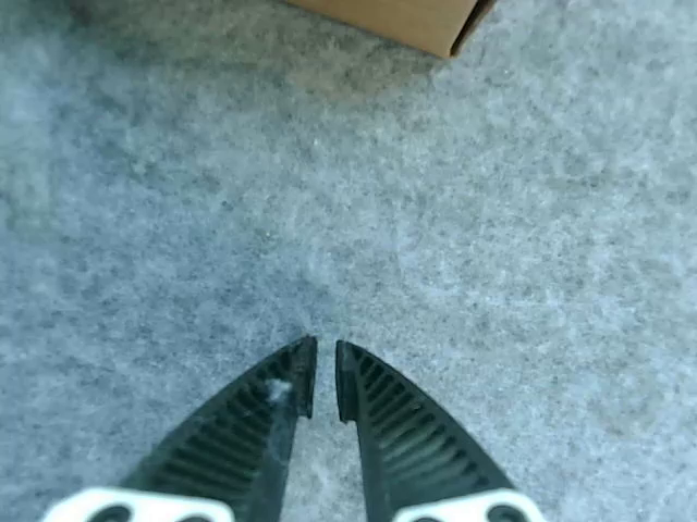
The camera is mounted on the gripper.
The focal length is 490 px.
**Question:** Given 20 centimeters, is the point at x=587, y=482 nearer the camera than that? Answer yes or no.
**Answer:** yes

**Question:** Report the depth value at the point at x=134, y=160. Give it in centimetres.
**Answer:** 13.2 centimeters

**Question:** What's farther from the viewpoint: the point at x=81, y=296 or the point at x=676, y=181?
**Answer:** the point at x=676, y=181

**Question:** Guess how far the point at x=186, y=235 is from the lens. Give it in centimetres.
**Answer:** 13.2 centimeters

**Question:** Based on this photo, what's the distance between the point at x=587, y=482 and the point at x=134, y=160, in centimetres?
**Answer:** 15.3 centimeters

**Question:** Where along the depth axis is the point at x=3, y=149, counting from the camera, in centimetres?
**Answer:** 12.9 centimeters

